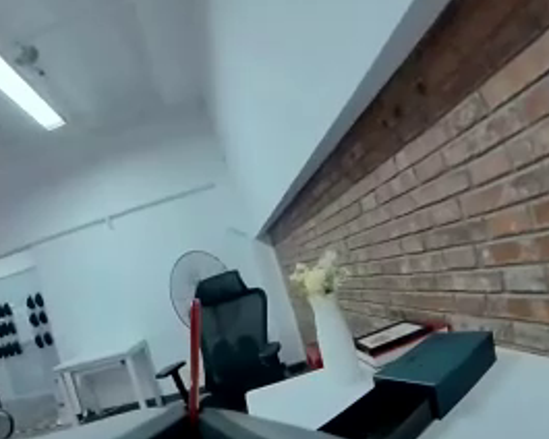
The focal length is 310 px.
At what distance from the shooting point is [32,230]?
293.0 cm

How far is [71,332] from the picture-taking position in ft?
9.20

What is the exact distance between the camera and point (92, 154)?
3208mm

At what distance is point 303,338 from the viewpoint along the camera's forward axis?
298.9 centimetres

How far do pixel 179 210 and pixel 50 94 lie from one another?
1748 millimetres

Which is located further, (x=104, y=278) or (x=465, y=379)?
(x=104, y=278)

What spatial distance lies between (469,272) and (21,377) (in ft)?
14.10

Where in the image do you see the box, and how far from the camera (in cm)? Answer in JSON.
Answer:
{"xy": [431, 365], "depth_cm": 55.9}

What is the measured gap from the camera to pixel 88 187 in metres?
3.13

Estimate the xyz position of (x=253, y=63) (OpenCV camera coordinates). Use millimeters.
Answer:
(-76, -743, 1444)

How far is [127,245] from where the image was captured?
308.7 cm

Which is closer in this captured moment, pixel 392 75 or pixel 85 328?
pixel 392 75

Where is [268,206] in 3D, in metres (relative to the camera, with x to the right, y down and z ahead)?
(-0.039, -0.091, 2.120)

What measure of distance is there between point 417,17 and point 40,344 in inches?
161.21

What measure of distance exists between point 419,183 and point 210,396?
159.8 cm

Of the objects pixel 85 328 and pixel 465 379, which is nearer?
pixel 465 379

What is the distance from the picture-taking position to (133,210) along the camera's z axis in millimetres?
3168

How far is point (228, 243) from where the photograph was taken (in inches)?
128.58
